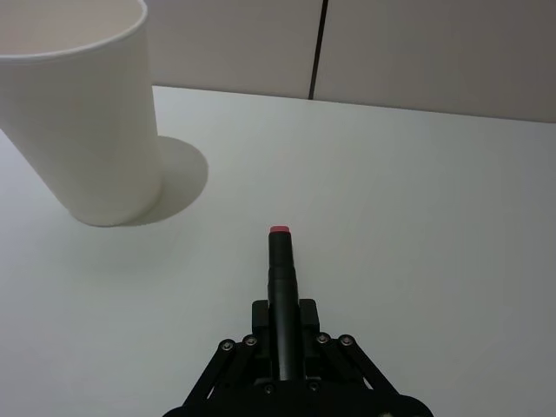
depth reading for point x=273, y=158 - 0.293 m.
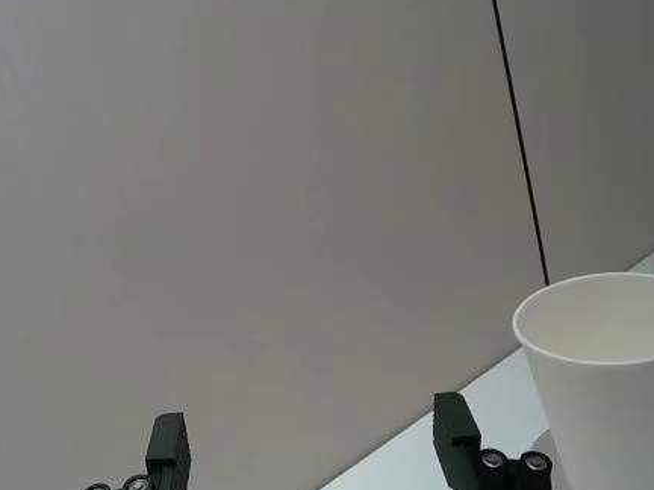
depth reading for point x=147, y=88 - 0.310 m.
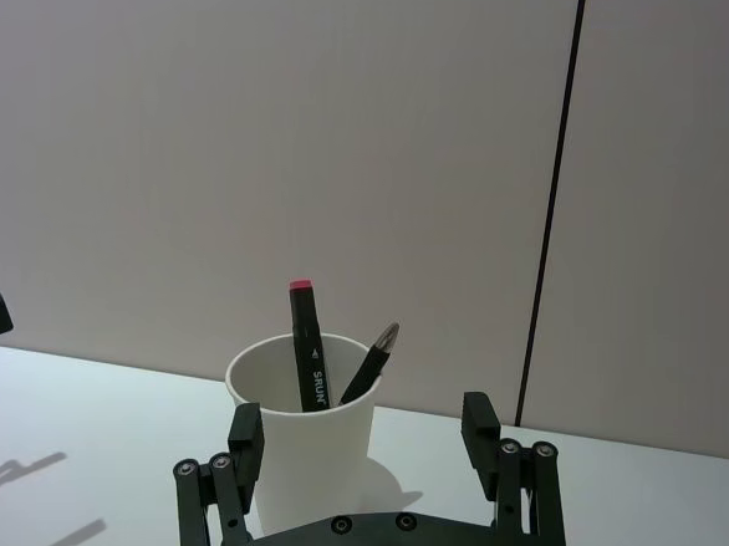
depth reading for point x=65, y=350 - 0.517 m.
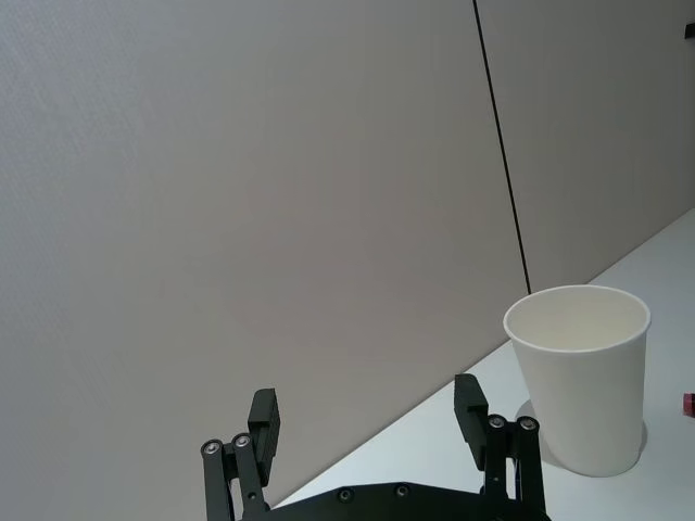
depth reading for point x=559, y=284 - 0.520 m.
